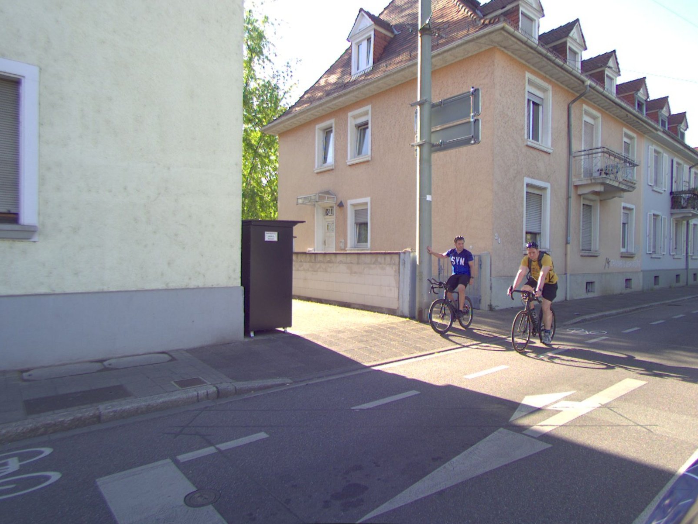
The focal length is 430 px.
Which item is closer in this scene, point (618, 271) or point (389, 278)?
point (389, 278)

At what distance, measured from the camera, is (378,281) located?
35.3 ft

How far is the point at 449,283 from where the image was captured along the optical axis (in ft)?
28.1

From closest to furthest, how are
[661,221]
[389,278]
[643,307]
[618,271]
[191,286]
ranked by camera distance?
[191,286] < [389,278] < [643,307] < [618,271] < [661,221]

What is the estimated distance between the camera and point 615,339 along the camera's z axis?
27.4 ft

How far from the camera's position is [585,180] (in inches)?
599

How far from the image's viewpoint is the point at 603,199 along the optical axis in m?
17.0

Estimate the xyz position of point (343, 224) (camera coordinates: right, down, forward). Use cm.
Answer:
(-20, -145, 1715)

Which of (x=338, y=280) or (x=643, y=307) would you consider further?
(x=643, y=307)

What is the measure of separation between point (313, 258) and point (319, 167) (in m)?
6.58

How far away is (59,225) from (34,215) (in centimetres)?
28

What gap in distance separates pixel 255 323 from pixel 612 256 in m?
16.2

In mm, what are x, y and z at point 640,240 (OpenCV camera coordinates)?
(13411, -948, 19915)

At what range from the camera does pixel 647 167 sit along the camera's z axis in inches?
800

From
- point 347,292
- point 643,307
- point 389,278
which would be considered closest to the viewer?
point 389,278

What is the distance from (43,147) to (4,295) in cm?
182

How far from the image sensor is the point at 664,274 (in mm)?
22122

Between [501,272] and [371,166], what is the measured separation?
20.2 ft

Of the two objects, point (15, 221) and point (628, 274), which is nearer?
point (15, 221)

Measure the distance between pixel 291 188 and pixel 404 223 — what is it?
24.3 feet

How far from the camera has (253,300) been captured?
7423 millimetres

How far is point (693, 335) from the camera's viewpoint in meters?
8.76

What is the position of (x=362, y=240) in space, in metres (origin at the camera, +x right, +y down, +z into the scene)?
(0.51, -0.82, 17.03)
